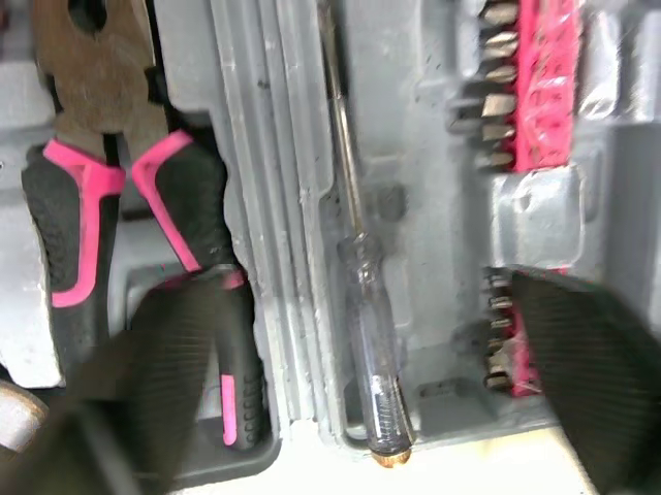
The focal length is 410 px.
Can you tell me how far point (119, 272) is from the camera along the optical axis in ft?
0.392

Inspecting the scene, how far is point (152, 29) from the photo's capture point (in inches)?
3.93

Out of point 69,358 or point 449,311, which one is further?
point 449,311

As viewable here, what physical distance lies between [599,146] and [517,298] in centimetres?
6.8

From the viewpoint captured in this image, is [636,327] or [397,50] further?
[397,50]

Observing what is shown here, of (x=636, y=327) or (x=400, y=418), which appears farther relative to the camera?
(x=400, y=418)

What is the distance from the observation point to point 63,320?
0.113m

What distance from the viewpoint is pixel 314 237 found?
11.7cm

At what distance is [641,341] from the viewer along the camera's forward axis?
0.063 m

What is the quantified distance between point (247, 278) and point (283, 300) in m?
0.012

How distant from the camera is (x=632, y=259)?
5.32 inches

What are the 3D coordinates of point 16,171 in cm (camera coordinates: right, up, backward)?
(-8.3, 1.9, -10.7)

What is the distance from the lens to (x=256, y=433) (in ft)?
0.434

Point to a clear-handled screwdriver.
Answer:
[368, 329]

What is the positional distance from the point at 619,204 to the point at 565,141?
37 millimetres

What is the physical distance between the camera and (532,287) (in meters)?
0.092

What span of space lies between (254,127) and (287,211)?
0.080 feet

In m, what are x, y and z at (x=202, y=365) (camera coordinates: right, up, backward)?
(-0.028, -0.027, -0.088)
